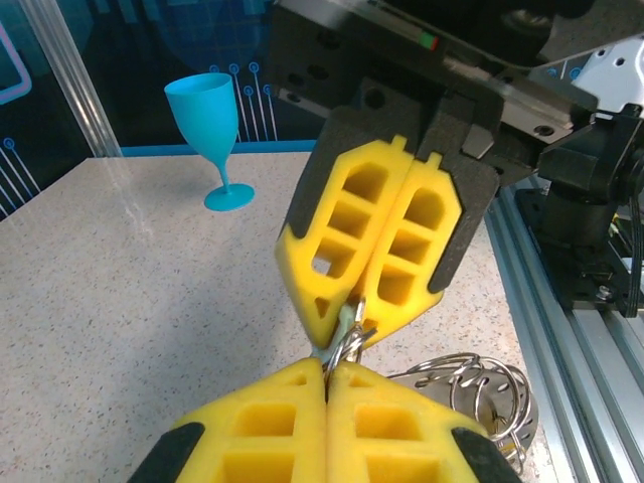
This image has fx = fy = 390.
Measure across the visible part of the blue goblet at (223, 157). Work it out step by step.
Actual span ≈ 18.1 cm
Edge pixels: (195, 76), (241, 206)
Span in pixels = √((241 - 195)² + (206 - 76)²) = 138 px
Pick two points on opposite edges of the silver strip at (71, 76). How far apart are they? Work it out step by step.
Actual span ≈ 5.1 cm
Edge pixels: (59, 83), (85, 70)
Span in pixels = √((85 - 59)² + (83 - 70)²) = 29 px
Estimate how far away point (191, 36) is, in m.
0.66
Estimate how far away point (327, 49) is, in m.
0.11
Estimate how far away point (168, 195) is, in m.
0.61
